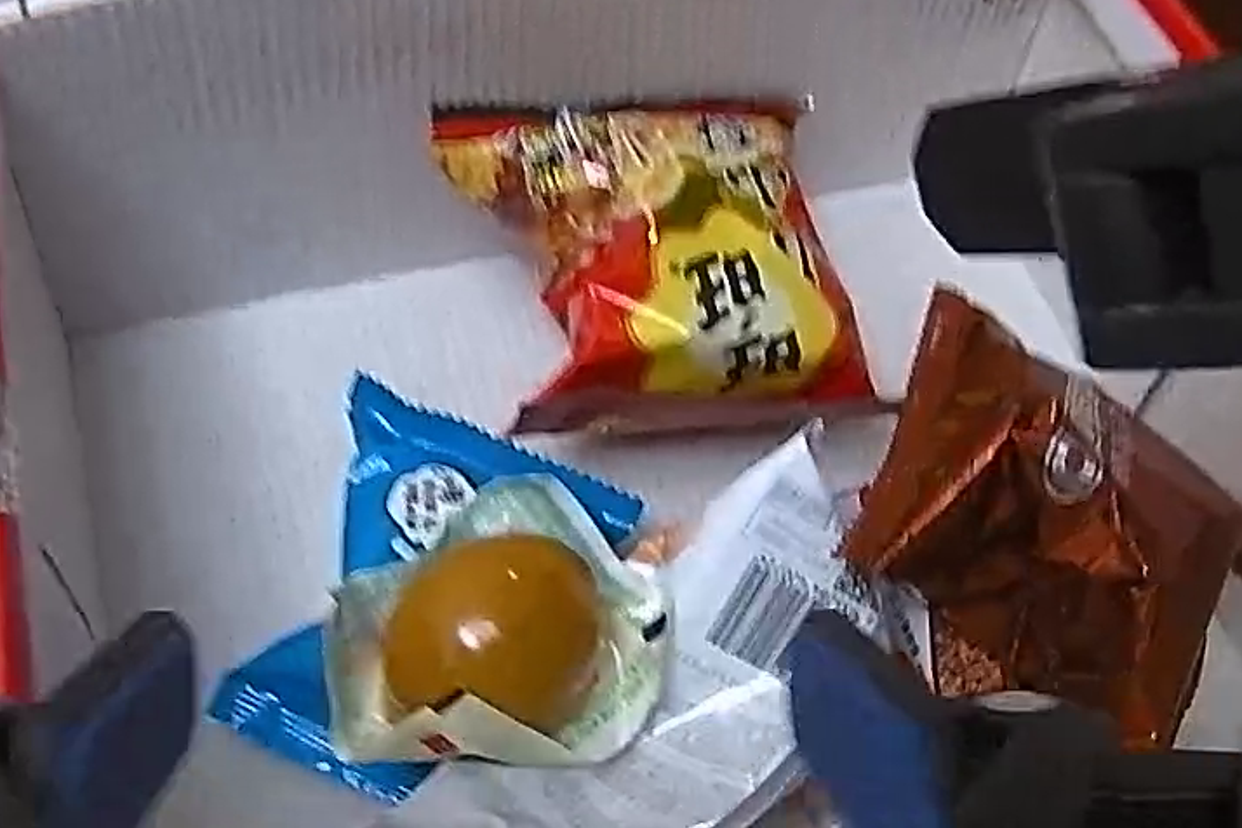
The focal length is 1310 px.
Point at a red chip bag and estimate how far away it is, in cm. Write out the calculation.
Location: (696, 300)
Opposite edges: (649, 106), (658, 426)
Apparent size = sqrt((658 - 649)**2 + (426 - 106)**2) = 320 px
True size ~ 7.4 cm
Depth = focal length * true size / apparent size = 1310 * 7.4 / 320 = 30.3 cm
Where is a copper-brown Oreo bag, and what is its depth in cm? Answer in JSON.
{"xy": [1063, 550], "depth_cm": 23.0}
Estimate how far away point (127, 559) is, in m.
0.301
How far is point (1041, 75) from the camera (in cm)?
34.4
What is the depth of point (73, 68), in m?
0.268
